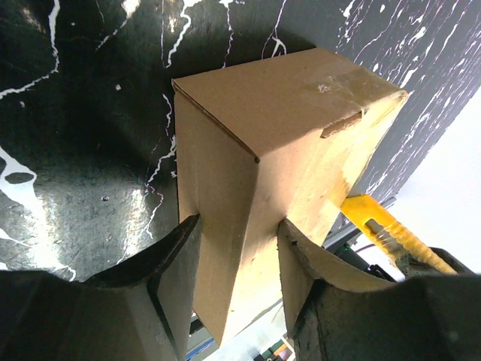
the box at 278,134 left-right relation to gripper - right
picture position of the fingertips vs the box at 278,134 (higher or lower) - lower
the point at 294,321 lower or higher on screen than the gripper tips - lower
